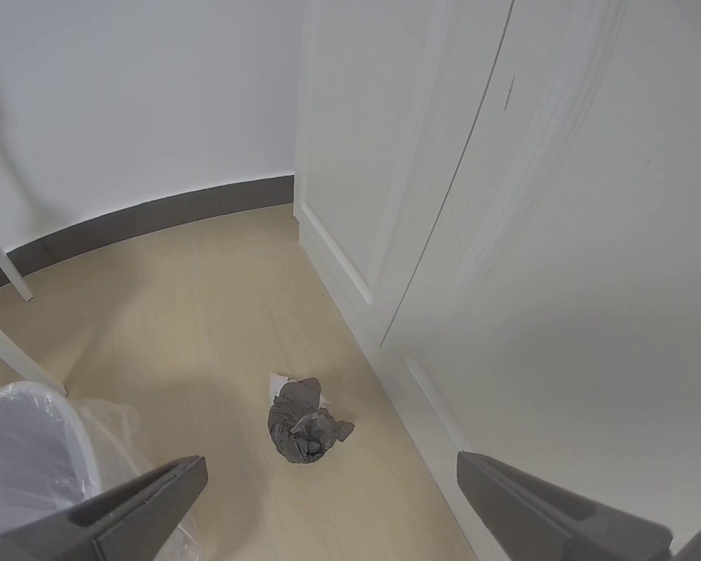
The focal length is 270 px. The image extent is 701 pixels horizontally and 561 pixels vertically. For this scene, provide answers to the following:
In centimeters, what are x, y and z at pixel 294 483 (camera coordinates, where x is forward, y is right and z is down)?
(32.2, -7.8, 29.0)

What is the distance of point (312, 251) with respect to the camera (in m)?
0.634

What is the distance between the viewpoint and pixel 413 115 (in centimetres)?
24.9

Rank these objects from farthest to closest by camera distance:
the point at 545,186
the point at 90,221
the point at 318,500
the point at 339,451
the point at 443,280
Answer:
the point at 90,221 → the point at 339,451 → the point at 318,500 → the point at 443,280 → the point at 545,186

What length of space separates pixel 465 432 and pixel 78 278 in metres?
0.888

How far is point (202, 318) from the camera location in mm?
499

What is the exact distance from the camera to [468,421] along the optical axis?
0.261m

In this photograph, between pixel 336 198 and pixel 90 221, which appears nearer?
pixel 336 198

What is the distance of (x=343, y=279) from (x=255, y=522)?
406 millimetres

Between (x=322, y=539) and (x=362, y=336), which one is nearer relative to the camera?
(x=322, y=539)

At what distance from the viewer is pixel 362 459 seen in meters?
0.367

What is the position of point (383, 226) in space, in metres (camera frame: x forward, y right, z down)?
(0.340, 0.041, -0.066)

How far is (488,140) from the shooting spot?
189 mm

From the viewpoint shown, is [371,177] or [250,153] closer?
[371,177]

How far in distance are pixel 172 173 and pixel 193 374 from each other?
0.526 metres

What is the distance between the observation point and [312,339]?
51.2 cm

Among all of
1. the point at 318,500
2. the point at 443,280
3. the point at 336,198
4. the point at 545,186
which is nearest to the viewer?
the point at 545,186

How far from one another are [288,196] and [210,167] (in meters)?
0.255

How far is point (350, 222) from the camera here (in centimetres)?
41.1

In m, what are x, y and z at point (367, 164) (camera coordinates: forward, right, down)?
(0.341, 0.022, -0.147)

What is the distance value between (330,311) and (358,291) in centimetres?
15.5

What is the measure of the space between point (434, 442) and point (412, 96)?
413 millimetres

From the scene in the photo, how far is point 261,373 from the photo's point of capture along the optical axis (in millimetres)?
441
